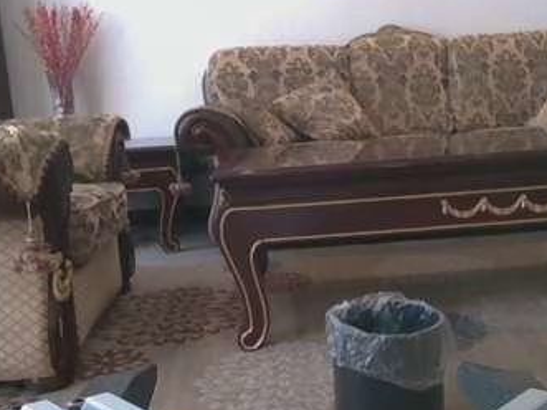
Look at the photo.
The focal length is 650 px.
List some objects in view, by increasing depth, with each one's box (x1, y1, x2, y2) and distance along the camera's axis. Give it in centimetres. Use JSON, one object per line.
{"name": "floral cushion", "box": [69, 182, 129, 268], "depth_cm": 186.5}
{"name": "wooden side table", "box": [126, 137, 192, 251], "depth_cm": 294.8}
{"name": "floral cushion", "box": [223, 102, 301, 145], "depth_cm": 299.6}
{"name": "floral cushion", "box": [273, 83, 377, 141], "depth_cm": 320.0}
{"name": "floral cushion", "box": [203, 45, 347, 106], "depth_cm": 340.6}
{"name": "floral cushion", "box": [347, 25, 451, 136], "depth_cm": 344.1}

